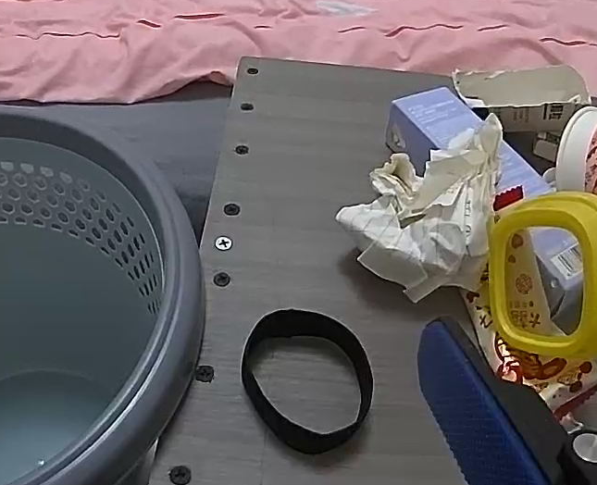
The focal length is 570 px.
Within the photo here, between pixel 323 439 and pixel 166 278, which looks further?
pixel 166 278

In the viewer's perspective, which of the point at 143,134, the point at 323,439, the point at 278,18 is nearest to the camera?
the point at 323,439

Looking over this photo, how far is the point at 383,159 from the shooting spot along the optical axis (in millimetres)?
338

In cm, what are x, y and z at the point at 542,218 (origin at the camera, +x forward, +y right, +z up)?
(22.1, 10.1, 0.8)

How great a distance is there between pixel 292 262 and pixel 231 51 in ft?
1.189

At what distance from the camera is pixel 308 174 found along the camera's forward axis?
1.060ft

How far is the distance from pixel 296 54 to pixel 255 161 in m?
0.284

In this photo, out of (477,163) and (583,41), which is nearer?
(477,163)

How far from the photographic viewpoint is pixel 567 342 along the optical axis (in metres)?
0.211

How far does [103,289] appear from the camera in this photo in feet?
1.208

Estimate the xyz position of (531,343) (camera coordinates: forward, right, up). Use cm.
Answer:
(22.7, 10.0, -4.4)

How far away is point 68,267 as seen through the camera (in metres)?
0.370

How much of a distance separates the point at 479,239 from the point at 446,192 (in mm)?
26

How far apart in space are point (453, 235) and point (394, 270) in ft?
0.102

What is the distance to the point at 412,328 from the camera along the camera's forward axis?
0.263 meters

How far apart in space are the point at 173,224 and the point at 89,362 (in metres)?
0.219

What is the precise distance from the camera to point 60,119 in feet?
0.984

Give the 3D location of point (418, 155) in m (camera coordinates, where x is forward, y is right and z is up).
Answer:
(0.318, 0.069, 0.048)

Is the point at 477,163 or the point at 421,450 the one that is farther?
the point at 477,163

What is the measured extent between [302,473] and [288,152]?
18.9cm

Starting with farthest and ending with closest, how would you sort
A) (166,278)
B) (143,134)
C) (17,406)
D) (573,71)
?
(143,134), (17,406), (573,71), (166,278)

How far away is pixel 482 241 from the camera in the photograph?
24.4 cm

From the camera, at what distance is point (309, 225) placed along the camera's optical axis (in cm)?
29.9
